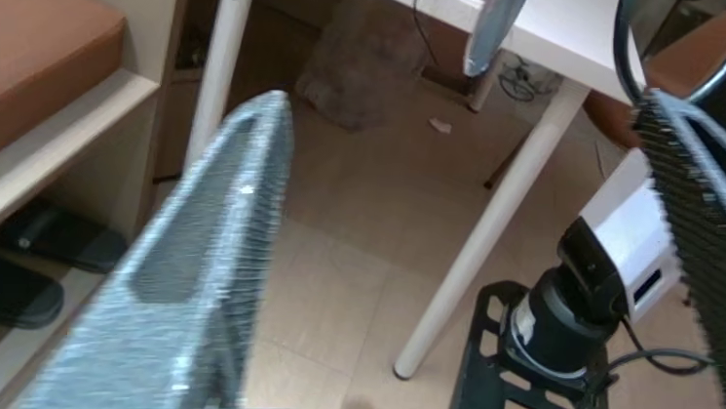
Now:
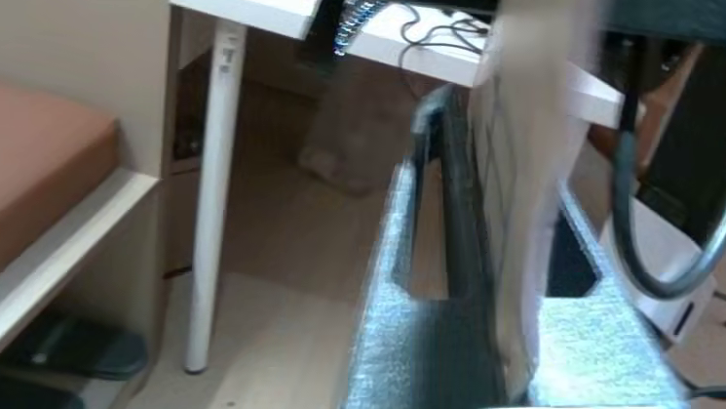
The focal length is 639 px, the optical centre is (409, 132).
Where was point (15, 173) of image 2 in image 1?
[20, 58]
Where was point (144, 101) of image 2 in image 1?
[154, 4]
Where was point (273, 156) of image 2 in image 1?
[271, 79]
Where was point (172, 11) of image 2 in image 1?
out of view
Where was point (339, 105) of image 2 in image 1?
[343, 38]
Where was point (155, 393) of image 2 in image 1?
hidden
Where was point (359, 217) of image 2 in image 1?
[348, 151]
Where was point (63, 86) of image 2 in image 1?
out of view
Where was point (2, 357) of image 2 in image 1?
out of view
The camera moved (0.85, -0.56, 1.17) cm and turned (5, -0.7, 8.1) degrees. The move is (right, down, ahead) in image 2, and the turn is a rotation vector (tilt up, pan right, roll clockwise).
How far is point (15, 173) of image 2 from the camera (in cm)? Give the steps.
In image 1: (20, 58)
Lens distortion: small
Corrected for the turn = (20, 58) rotated by (-5, 0.7, -8.1) degrees = (29, 169)
Disparity in x = 29 − 15 = 14 px
Pixels from centre = 29 − 409 = -380 px
Depth = (focal length × move right − pixels from centre × move ahead) / disparity = (639 × 0.85 − (-380) × 1.17) / 14 = (543.15 − (-444.6)) / 14 = 987.75 / 14 = 70.6 cm
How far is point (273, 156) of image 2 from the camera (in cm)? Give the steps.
In image 1: (271, 79)
Lens distortion: small
Corrected for the turn = (271, 79) rotated by (-5, 0.7, -8.1) degrees = (277, 154)
Disparity in x = 277 − 273 = 4 px, too small to triangulate
Depth by eye ≈ 180.5 cm
